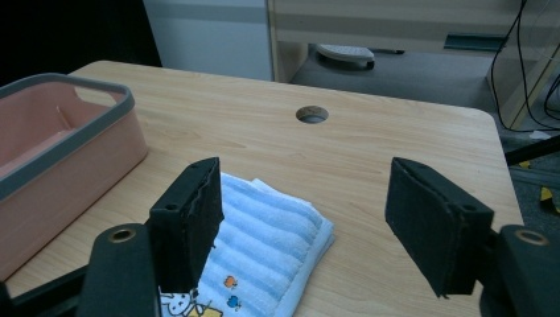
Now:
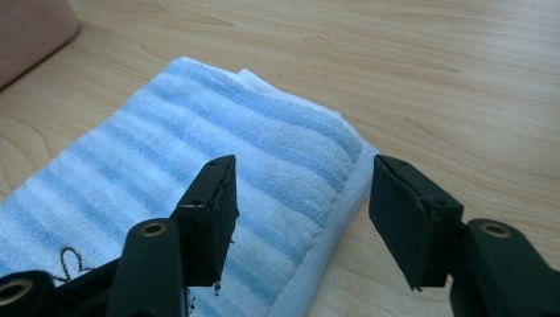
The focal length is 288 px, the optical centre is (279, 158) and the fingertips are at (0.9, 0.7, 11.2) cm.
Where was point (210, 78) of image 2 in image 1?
[238, 185]
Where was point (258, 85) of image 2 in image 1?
[265, 189]
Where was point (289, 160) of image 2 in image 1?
[284, 229]
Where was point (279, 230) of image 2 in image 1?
[281, 265]
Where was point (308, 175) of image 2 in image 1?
[294, 236]
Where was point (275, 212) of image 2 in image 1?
[278, 256]
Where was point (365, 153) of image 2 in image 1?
[324, 224]
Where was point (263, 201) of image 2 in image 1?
[272, 251]
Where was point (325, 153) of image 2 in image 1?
[302, 225]
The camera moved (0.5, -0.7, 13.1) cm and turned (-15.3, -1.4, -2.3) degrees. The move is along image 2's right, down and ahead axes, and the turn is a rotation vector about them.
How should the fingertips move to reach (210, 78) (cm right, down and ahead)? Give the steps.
In image 1: (238, 185)
Lens distortion: small
Without the rotation = (238, 185) rotated by (15.3, 1.4, 2.3) degrees = (245, 106)
Parallax in x = 245 - 210 = 35 px
Pixels from centre = 245 - 279 = -34 px
Depth = (focal length · move right - pixels from centre · move ahead) / parallax = (288 · 0.5 - (-34) · 13.1) / 35 = (144 - (-445.4)) / 35 = 589.4 / 35 = 16.8 cm
Right of the camera = (x - centre x) · depth / focal length = (210 - 279) · 16.8 / 288 = -4.0 cm
Down from the camera = (y - centre y) · depth / focal length = (78 - 158) · 16.8 / 288 = -4.7 cm
From the fingertips = (right, down, depth) - fingertips = (-4.0, -4.7, 16.8) - (0.9, 0.7, 11.2) = (-4.9, -5.4, 5.6) cm
Between the fingers? no
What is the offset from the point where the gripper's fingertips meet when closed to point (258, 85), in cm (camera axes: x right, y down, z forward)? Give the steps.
In image 1: (265, 189)
Lens distortion: small
Without the rotation = (265, 189) rotated by (15.3, 1.4, 2.3) degrees = (272, 111)
Parallax in y = 111 - 85 = 26 px
Pixels from centre = 111 - 158 = -47 px
Depth = (focal length · move down - pixels from centre · move ahead) / parallax = (288 · (-0.7) - (-47) · 13.1) / 26 = (-201.6 - (-615.7)) / 26 = 414.1 / 26 = 15.9 cm
Right of the camera = (x - centre x) · depth / focal length = (258 - 279) · 15.9 / 288 = -1.2 cm
Down from the camera = (y - centre y) · depth / focal length = (85 - 158) · 15.9 / 288 = -4.0 cm
From the fingertips = (right, down, depth) - fingertips = (-1.2, -4.0, 15.9) - (0.9, 0.7, 11.2) = (-2.1, -4.7, 4.7) cm
Between the fingers? no
